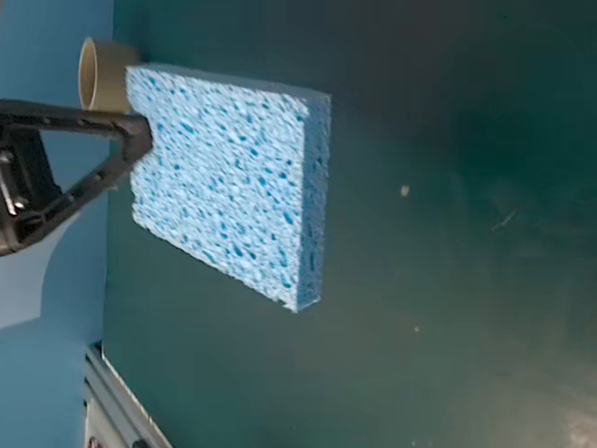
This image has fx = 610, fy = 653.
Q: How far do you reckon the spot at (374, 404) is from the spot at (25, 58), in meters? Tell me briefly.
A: Roughly 0.579 m in a straight line.
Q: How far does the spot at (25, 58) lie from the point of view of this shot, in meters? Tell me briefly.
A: About 0.690 m from the camera.
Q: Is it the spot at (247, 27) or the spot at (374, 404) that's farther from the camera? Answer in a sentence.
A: It would be the spot at (247, 27).
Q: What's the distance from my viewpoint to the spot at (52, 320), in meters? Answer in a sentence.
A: That's 0.760 m.
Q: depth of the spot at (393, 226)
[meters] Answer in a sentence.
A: It's about 0.308 m away.
